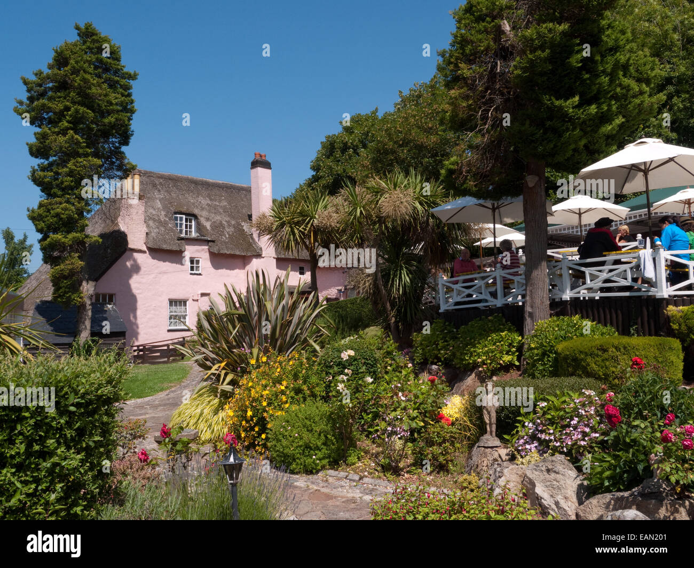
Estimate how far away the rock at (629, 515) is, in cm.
413.3
